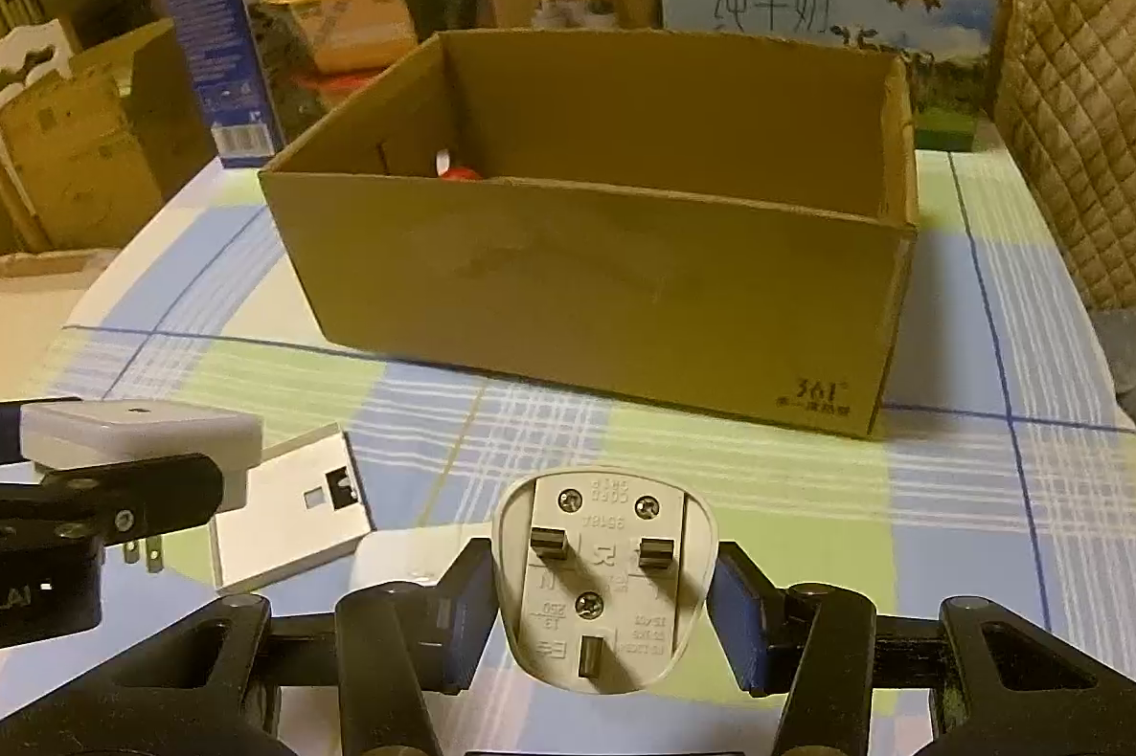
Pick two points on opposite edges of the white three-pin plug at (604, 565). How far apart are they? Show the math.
Actual span ≈ 4.4 cm
Opposite edges: (604, 469), (604, 694)
Span in the image = 694 - 469 = 225 px
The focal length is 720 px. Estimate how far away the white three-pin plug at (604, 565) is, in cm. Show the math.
Depth = focal length × actual span / span in the image = 720 × 4.4 / 225 = 14.1 cm
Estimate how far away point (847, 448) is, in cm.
35.3
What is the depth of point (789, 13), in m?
0.490
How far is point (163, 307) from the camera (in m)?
0.493
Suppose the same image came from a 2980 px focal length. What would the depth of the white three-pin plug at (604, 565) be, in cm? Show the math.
Depth = focal length × actual span / span in the image = 2980 × 4.4 / 225 = 58.3 cm
